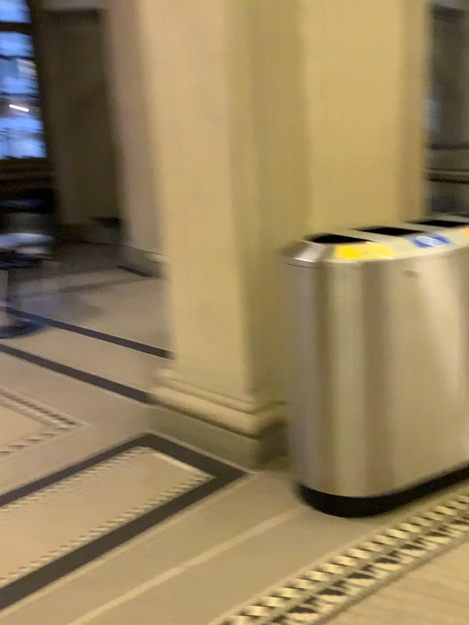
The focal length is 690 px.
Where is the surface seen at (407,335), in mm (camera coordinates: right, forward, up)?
(645, 2551, -84)

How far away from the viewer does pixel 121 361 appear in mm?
4264

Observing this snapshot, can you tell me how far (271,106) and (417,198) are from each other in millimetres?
1089

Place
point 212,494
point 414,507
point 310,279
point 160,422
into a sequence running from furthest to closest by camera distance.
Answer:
point 160,422, point 212,494, point 414,507, point 310,279

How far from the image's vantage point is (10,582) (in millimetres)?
2321

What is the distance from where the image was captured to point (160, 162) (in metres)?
3.01

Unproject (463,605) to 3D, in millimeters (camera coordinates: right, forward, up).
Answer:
(677, 2055, -865)

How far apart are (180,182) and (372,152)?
916 millimetres

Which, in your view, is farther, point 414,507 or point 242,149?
point 242,149

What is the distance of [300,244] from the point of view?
248cm

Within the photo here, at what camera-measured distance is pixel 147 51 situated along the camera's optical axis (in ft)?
9.58

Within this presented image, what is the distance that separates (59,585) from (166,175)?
165 cm

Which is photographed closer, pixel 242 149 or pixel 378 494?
pixel 378 494

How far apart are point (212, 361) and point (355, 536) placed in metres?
1.02

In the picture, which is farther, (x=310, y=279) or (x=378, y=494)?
(x=378, y=494)

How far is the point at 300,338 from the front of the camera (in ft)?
7.95

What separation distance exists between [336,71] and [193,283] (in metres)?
1.09

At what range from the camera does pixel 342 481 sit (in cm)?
255

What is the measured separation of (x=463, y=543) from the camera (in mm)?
2353

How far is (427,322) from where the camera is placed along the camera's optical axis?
8.52 ft

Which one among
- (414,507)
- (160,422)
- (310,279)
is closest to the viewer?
(310,279)

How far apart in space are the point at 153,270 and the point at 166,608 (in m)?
1.57

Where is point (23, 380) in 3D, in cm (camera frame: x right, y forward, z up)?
(-125, 417, -40)
